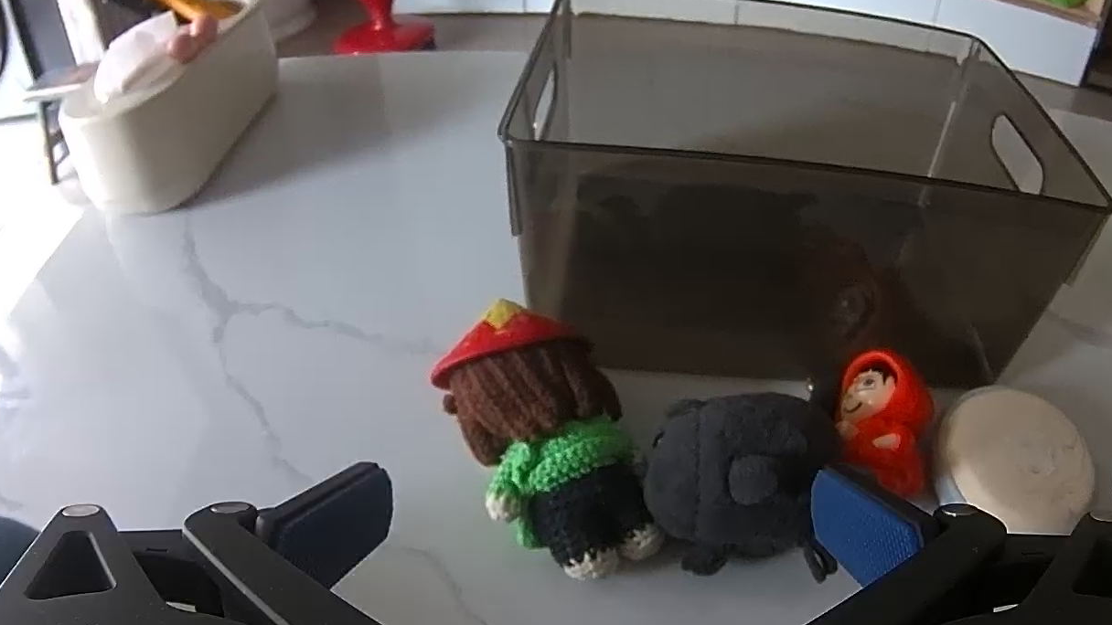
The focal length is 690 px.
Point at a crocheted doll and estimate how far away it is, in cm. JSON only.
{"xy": [536, 409], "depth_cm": 26.6}
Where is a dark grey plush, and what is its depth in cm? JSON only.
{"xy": [734, 463], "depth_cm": 24.1}
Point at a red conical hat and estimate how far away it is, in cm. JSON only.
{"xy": [506, 327], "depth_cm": 28.1}
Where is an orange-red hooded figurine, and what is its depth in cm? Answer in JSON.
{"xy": [887, 409], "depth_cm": 29.1}
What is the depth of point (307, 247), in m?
0.397
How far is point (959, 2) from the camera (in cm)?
149.3
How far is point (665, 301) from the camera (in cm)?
30.9
